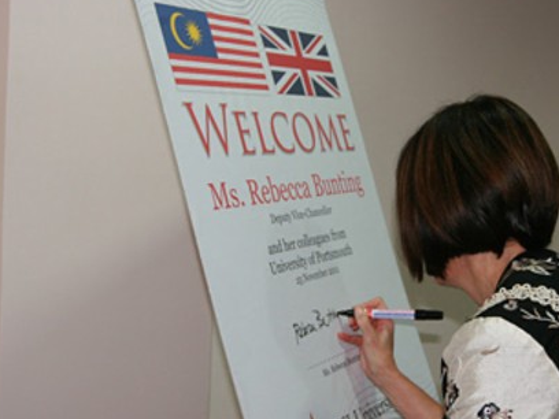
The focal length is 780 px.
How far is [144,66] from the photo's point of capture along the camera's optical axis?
1608mm

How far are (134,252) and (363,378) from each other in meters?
0.52

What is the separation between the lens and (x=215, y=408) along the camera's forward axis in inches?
75.2

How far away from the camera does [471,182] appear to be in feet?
4.17

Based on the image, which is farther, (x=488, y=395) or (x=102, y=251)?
(x=102, y=251)

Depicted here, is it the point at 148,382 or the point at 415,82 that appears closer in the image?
the point at 148,382

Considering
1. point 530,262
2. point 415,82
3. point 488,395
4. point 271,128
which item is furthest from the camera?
point 415,82

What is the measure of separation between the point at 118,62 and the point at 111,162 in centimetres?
20

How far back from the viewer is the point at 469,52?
8.26ft

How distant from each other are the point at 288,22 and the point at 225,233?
1.60ft

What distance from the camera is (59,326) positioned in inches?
59.5

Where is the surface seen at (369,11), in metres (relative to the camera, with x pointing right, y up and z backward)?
(0.26, 0.56, -2.22)

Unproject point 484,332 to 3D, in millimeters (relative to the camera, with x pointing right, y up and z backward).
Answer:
(290, -174, -1087)

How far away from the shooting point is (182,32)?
53.1 inches

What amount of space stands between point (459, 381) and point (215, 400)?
94 centimetres

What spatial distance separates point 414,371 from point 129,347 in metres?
0.60

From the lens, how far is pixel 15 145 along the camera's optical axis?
144 cm

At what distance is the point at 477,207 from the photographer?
1.26 metres

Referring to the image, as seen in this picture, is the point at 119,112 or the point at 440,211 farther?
the point at 119,112

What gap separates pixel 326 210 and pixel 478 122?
38 centimetres

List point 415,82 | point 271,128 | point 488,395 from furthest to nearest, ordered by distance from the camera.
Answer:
point 415,82 > point 271,128 > point 488,395

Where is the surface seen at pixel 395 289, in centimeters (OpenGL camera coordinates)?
(26, -18, -171)

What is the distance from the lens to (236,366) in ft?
4.21
